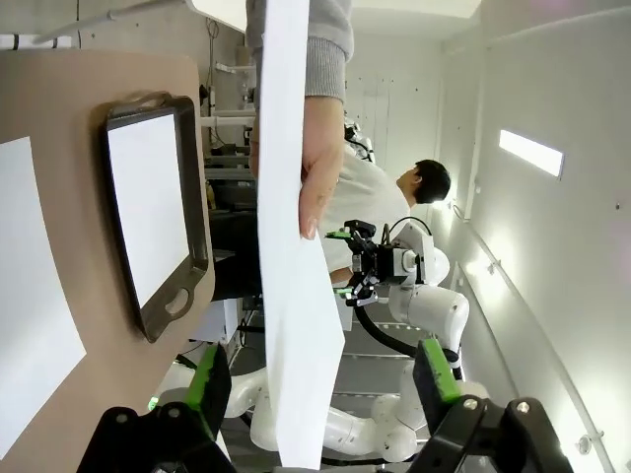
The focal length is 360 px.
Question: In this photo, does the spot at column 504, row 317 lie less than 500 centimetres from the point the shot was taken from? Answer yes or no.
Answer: yes

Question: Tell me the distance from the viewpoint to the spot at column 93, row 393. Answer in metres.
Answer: ~0.413 metres

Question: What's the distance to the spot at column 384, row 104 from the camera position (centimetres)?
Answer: ~503.3 centimetres

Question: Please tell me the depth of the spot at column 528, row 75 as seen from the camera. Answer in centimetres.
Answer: ~234.0 centimetres

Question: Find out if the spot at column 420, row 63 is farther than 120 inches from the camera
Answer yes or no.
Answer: yes

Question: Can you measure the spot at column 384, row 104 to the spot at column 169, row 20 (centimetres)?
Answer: ~370.4 centimetres

